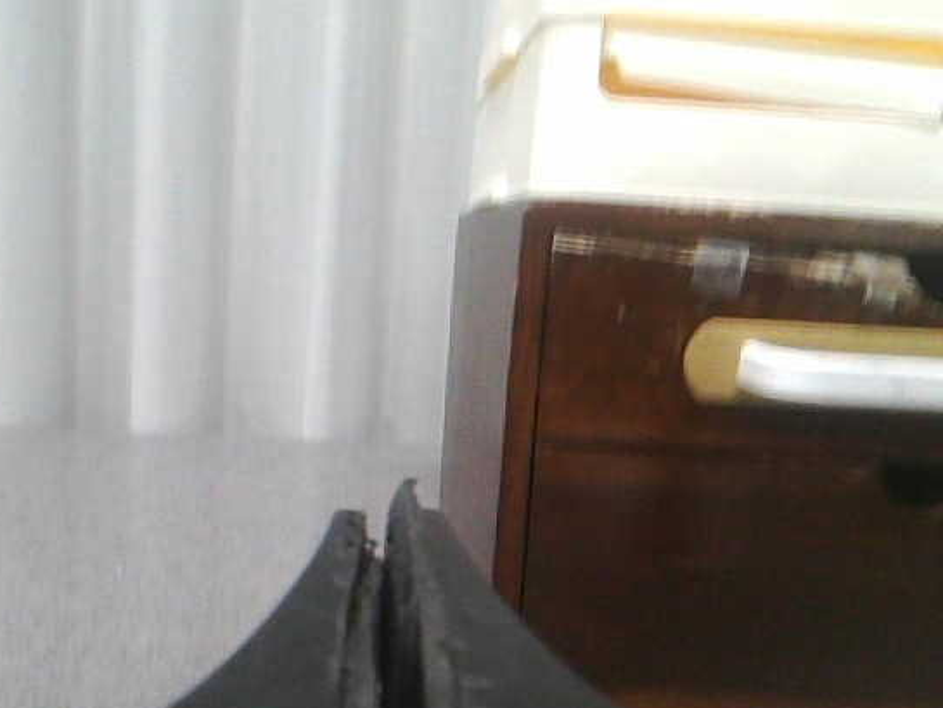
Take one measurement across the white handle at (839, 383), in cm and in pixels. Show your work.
Actual span ≈ 1.9 cm
Edges: (838, 405), (843, 352)
Span in pixels = √((843 - 838)² + (405 - 352)²) = 53 px
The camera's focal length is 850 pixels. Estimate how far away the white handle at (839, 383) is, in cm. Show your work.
Depth = focal length · actual span / span in pixels = 850 · 1.9 / 53 = 30.5 cm
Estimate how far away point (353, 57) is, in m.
0.733
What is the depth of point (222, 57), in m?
0.727
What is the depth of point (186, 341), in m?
0.772
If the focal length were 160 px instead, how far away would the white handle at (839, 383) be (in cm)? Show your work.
Depth = focal length · actual span / span in pixels = 160 · 1.9 / 53 = 5.7 cm
